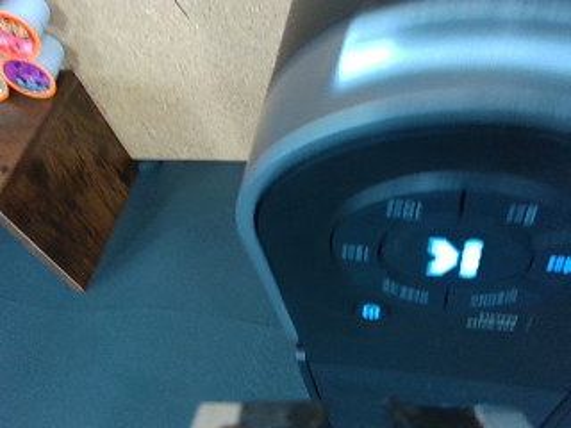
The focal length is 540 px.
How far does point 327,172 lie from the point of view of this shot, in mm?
Approximately 126mm
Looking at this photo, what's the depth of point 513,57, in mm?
Approximately 102mm
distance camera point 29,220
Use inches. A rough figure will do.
Approximately 20in
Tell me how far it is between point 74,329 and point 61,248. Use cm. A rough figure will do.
Approximately 8cm
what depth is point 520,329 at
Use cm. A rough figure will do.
Approximately 18cm
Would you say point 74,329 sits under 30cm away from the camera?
No
